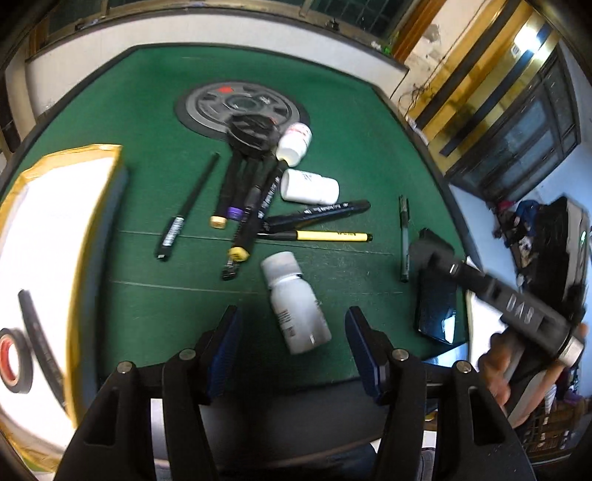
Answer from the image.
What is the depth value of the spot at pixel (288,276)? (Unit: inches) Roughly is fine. 7 inches or so.
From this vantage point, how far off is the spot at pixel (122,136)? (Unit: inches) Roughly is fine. It's roughly 8 inches from the lens.
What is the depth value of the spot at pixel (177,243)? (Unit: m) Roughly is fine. Close to 0.18 meters.
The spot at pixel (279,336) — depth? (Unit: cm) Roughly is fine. Around 18 centimeters.
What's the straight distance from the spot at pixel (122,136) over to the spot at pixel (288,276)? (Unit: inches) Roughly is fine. approx 11 inches
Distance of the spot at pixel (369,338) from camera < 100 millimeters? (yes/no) yes
